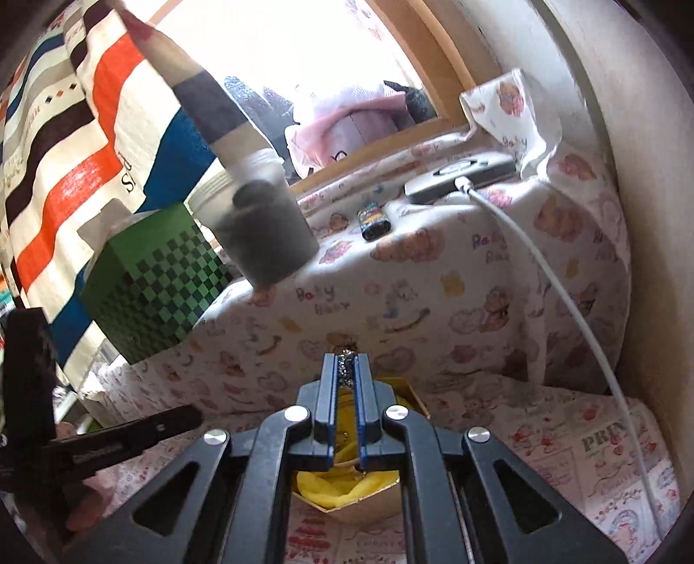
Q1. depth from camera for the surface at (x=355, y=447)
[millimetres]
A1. Its depth is about 183 millimeters.

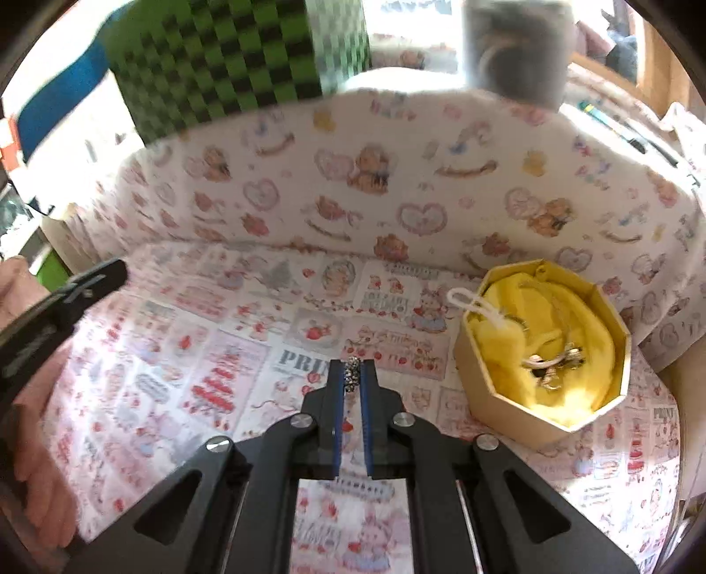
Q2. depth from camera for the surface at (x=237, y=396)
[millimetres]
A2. Its depth is about 168 millimeters.

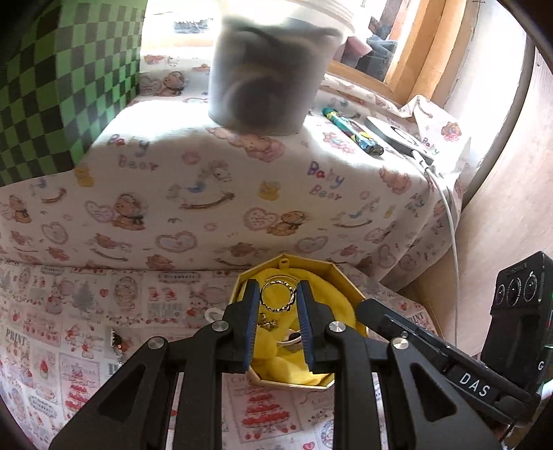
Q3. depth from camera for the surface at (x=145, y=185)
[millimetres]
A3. Its depth is about 118 millimeters.

